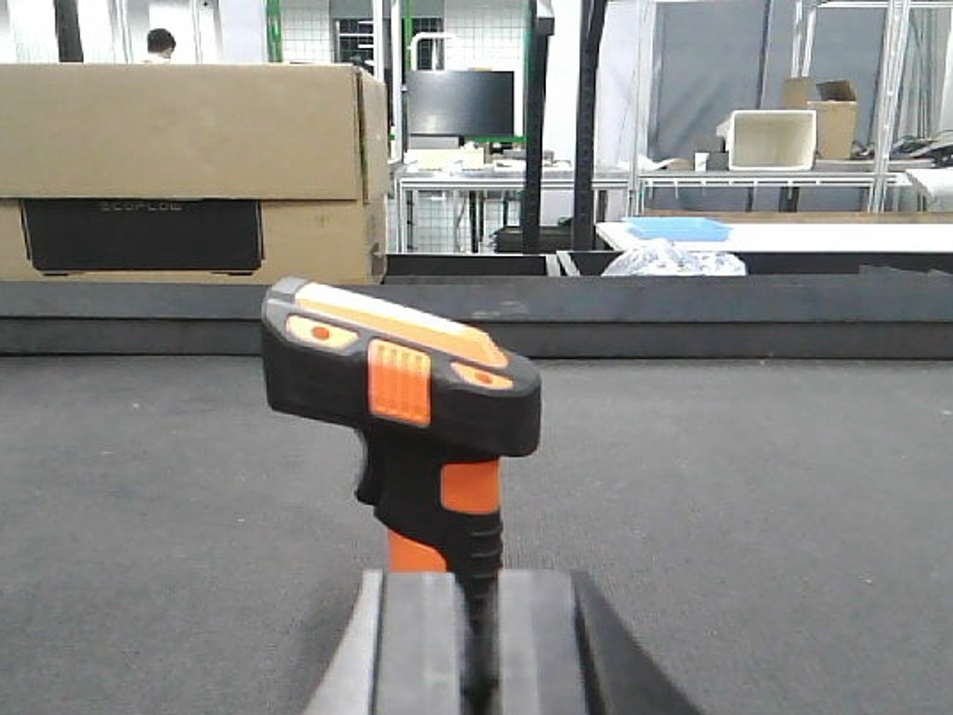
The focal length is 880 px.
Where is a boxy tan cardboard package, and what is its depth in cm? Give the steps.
Location: (283, 137)
Edge pixels: (145, 279), (147, 66)
Apparent span = sqrt((147 - 145)^2 + (279 - 66)^2) = 213 px
Real span ≈ 21.6 cm
Distance = focal length * real span / apparent span = 880 * 21.6 / 213 = 89.2 cm
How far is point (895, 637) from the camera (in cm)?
43.2
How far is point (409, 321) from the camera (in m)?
0.318
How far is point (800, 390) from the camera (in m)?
0.815
